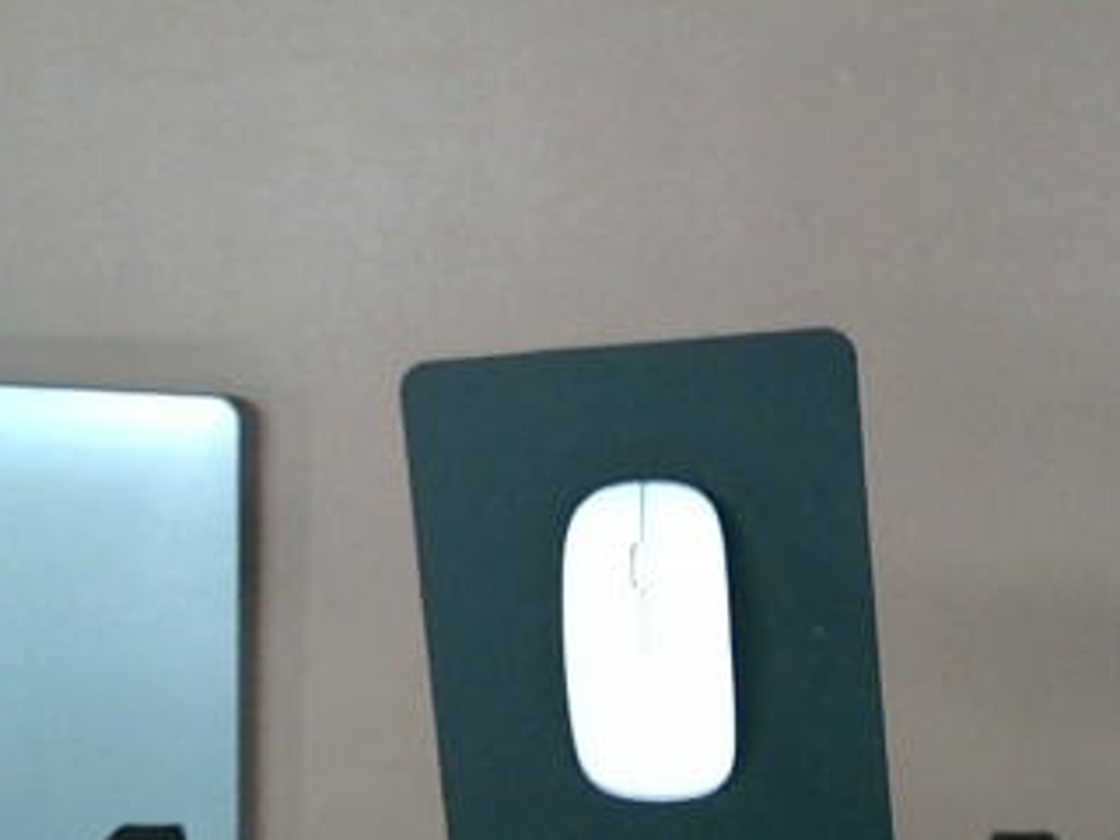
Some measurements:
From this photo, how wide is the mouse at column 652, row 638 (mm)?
57 mm

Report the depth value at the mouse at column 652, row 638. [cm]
46.7 cm

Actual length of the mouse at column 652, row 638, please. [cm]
11.3 cm

